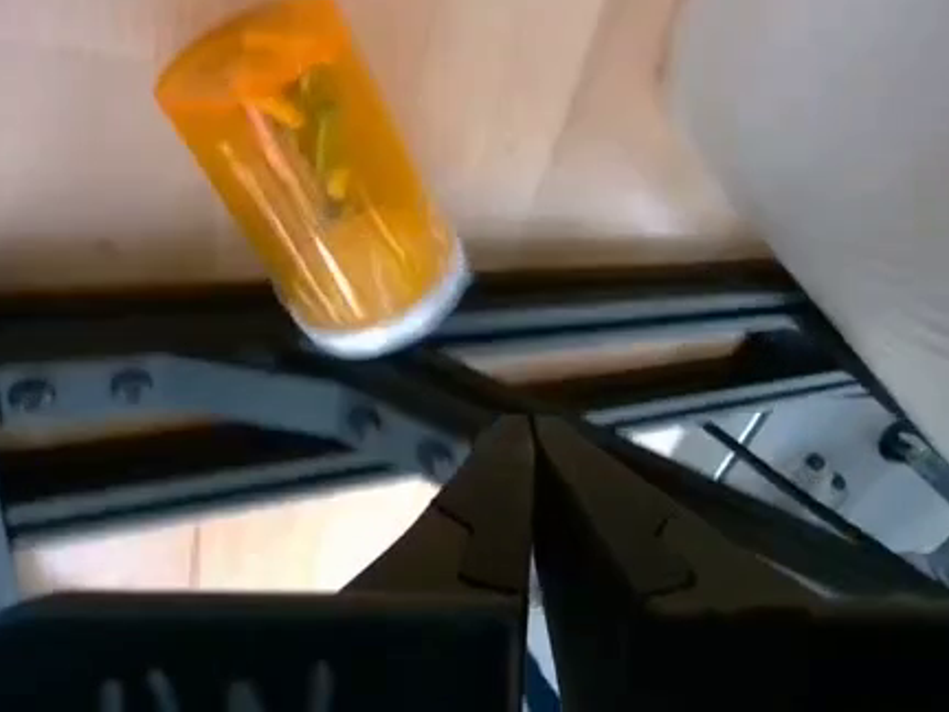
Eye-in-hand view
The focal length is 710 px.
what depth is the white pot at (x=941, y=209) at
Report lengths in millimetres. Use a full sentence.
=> The white pot at (x=941, y=209) appears at a camera distance of 150 mm.
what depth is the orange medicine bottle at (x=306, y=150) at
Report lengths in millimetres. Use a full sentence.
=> The orange medicine bottle at (x=306, y=150) appears at a camera distance of 149 mm.
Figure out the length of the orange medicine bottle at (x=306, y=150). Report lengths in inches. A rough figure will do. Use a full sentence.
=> In the real world, the longest dimension of the orange medicine bottle at (x=306, y=150) is about 3 in.
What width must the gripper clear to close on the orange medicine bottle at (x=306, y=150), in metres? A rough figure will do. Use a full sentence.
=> Side to side, the width of the orange medicine bottle at (x=306, y=150) is about 0.04 m.
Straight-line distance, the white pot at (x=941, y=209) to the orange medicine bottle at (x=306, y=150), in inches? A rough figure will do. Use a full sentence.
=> The distance of the white pot at (x=941, y=209) from the orange medicine bottle at (x=306, y=150) is about 5 in.
